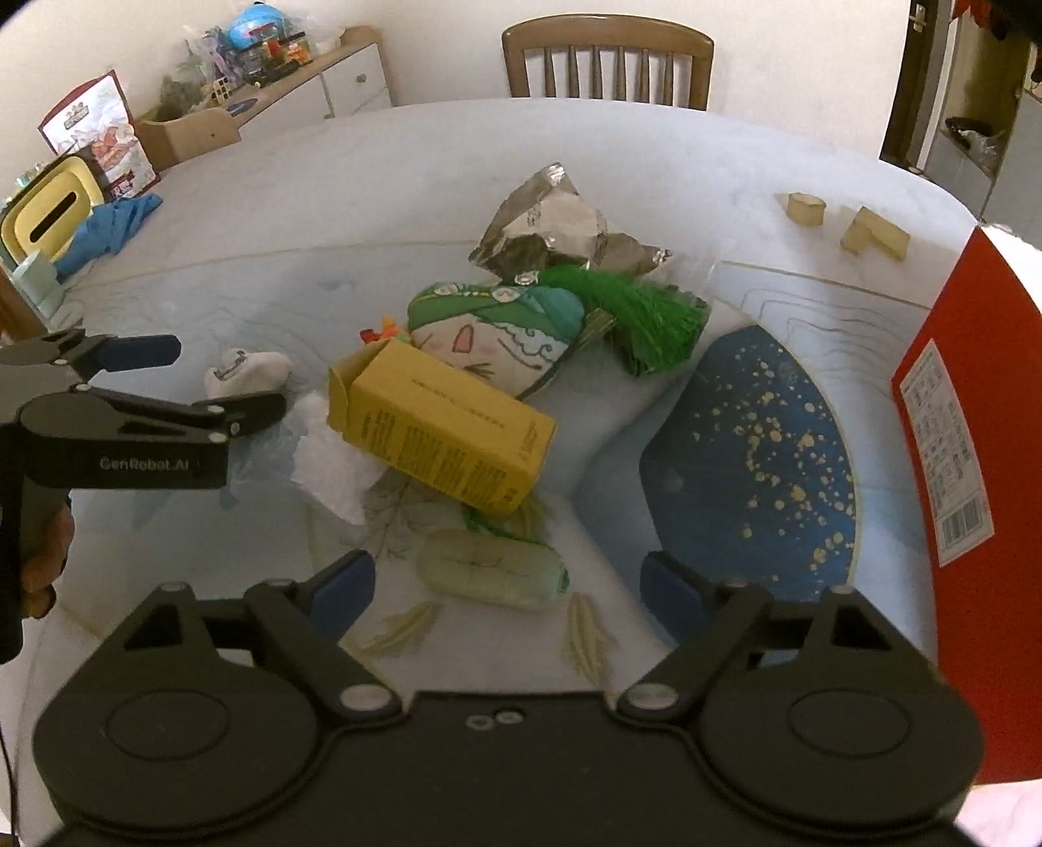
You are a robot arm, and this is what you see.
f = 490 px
In order to be centred horizontally, the blue cloth at (x=128, y=210) would have to be shifted to the right.
direction to move the yellow box at (x=439, y=425) to reach the blue cloth at (x=128, y=210), left or right: left
For the yellow box at (x=439, y=425) versus the blue cloth at (x=128, y=210) in the camera frame, the vertical direction is down.
toward the yellow box at (x=439, y=425), the camera-relative depth direction for the blue cloth at (x=128, y=210): closer
